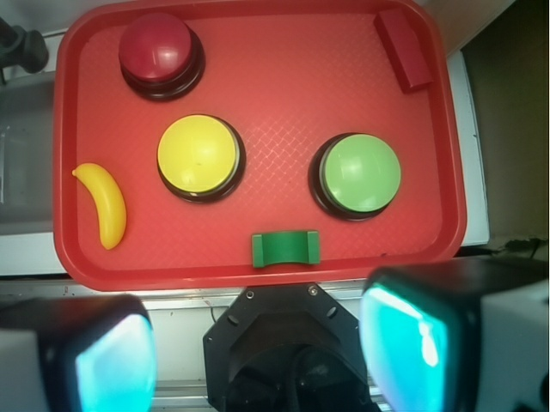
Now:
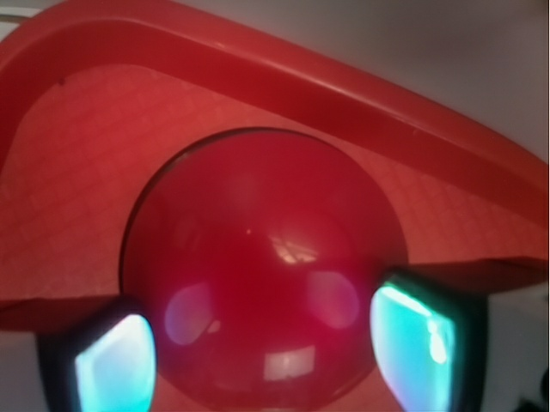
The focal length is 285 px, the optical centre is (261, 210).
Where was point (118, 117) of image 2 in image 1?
[110, 42]
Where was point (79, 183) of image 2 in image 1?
[104, 65]
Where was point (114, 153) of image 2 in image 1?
[112, 52]
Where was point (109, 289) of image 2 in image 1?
[123, 91]
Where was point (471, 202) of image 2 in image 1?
[237, 22]
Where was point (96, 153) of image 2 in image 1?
[107, 55]
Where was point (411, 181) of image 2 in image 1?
[211, 24]
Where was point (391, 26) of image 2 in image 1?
out of view
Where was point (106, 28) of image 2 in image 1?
[98, 17]
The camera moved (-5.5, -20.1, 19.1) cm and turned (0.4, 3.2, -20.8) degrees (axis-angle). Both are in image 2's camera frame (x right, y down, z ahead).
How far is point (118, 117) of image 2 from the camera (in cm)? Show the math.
In image 1: (110, 42)
Lens distortion: too large to triangulate
Depth ≈ 10.1 cm
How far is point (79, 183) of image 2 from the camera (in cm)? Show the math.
In image 1: (104, 65)
Lens distortion: too large to triangulate
Depth ≈ 9.9 cm
